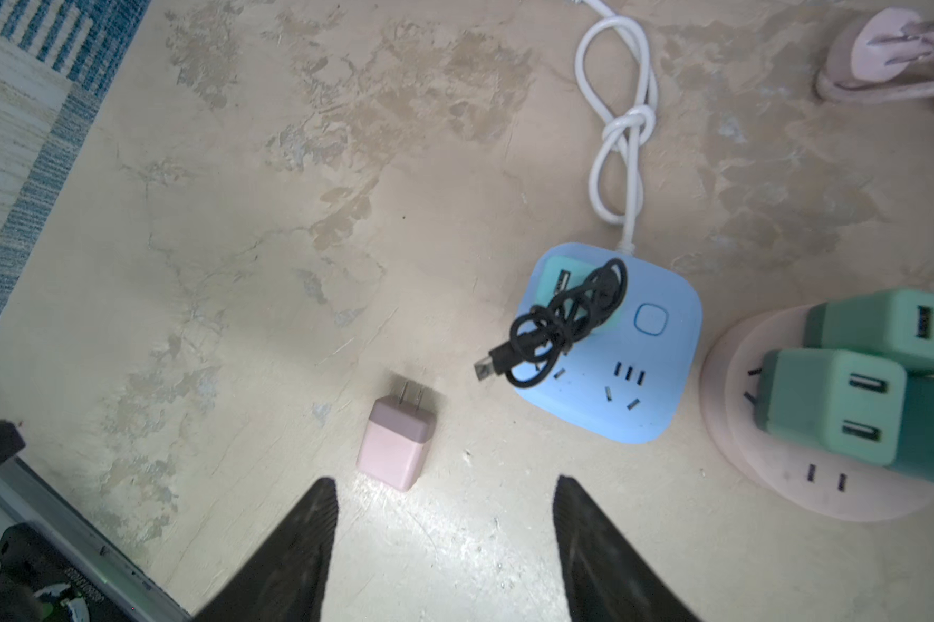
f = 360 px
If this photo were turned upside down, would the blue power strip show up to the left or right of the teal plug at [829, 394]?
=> right
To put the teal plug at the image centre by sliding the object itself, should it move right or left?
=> left
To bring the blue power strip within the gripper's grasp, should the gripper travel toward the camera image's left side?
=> no
